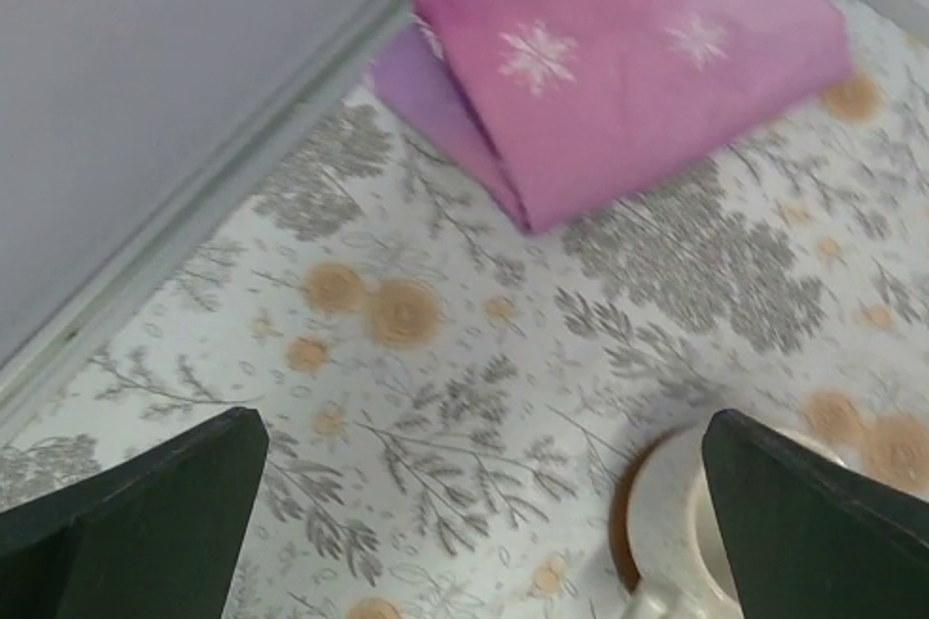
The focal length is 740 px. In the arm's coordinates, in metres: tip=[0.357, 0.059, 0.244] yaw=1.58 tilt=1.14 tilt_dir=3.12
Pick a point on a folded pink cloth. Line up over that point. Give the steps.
Folded pink cloth: at (629, 42)
Going straight down, the gripper lands at: (457, 491)
Offset right in the image ≈ 0.087 m
Offset up in the image ≈ 0.235 m
Image right, in the arm's axes = (cos(yaw), sin(yaw)) = (cos(1.58), sin(1.58)) = (-0.009, 1.000)
Image up, in the arm's axes = (-sin(yaw), cos(yaw)) = (-1.000, -0.009)
Move = offset right × image right + offset up × image up = 0.087 × (-0.009, 1.000) + 0.235 × (-1.000, -0.009) = (-0.236, 0.085) m
New position = tip + move = (0.357, 0.059) + (-0.236, 0.085) = (0.121, 0.144) m
Distance to move = √((-0.236)² + 0.085²) = 0.251 m
Lined up before the move (within 0.02 m)? 0.251 ≥ 0.02, so no
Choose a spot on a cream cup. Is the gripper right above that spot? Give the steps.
Cream cup: at (670, 601)
Going straight down, the gripper lands at: (457, 491)
Offset right in the image ≈ 0.084 m
Offset up in the image ≈ -0.048 m
Image right, in the arm's axes = (cos(yaw), sin(yaw)) = (cos(1.58), sin(1.58)) = (-0.009, 1.000)
Image up, in the arm's axes = (-sin(yaw), cos(yaw)) = (-1.000, -0.009)
Move = offset right × image right + offset up × image up = 0.084 × (-0.009, 1.000) + (-0.048) × (-1.000, -0.009) = (0.047, 0.084) m
New position = tip + move = (0.357, 0.059) + (0.047, 0.084) = (0.404, 0.143) m
Distance to move = √(0.047² + 0.084²) = 0.096 m
Lined up (within 0.02 m)? 0.096 ≥ 0.02, so no
